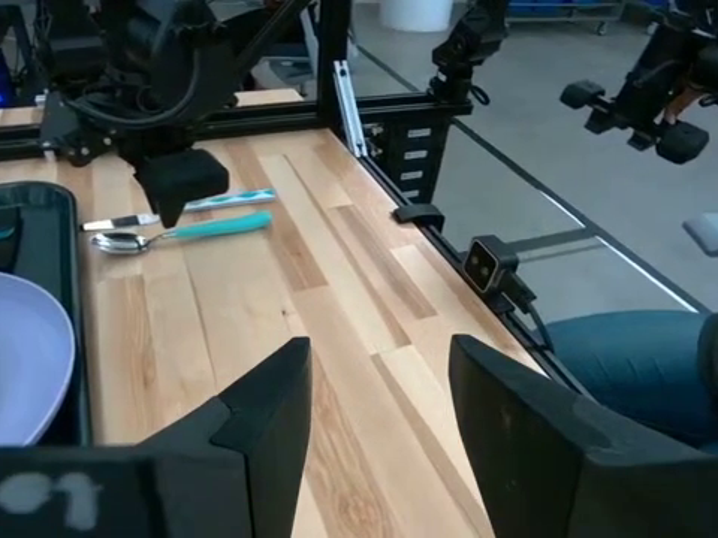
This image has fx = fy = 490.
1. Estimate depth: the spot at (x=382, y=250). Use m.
Maybe 0.558 m.
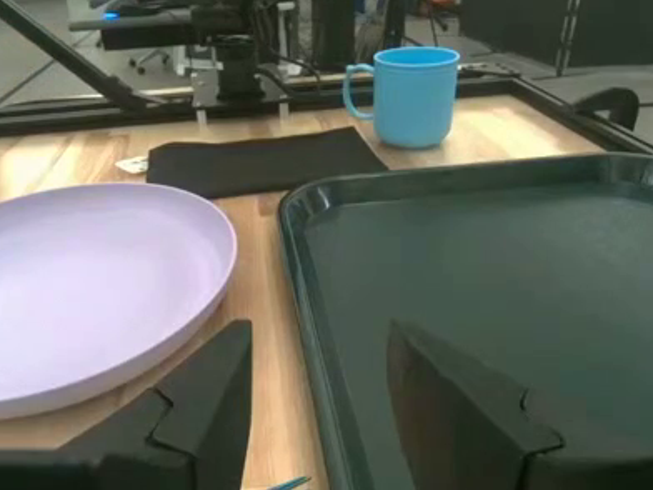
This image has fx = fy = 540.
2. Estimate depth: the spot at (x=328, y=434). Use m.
Maybe 0.253 m.
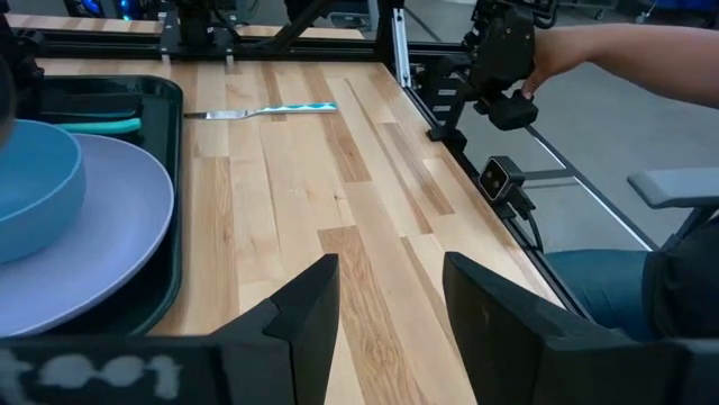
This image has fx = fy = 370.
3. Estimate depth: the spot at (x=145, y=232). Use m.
Maybe 0.350 m.
